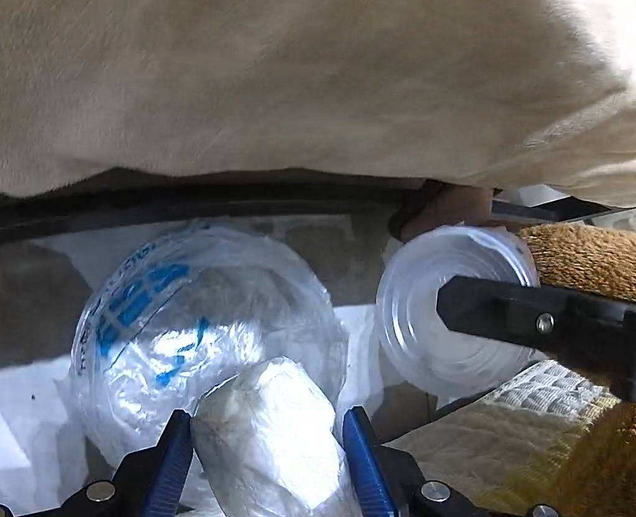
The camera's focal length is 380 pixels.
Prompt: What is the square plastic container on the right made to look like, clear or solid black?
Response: The plastic container on the right is round rather than square, and it looks clear.

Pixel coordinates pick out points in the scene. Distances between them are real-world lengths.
Prompt: So how far is the spot at column 211, row 425 from the spot at column 110, row 92?
Response: 4.1 in or so.

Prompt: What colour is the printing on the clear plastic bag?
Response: The printing on the clear plastic bag is blue.

Prompt: Judging from the image, how far is the spot at column 472, row 194 from the pale trash bag seen at column 274, row 460?
Response: About 16.0 in, straight-line.

Prompt: how much further back is the spot at column 35, row 487 compared to the pale trash bag seen at column 274, row 460
Response: My estimate is 8.5 in.

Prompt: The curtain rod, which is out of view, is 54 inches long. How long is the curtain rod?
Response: 54 inches.

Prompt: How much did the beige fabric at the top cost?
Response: The photo can't show that.

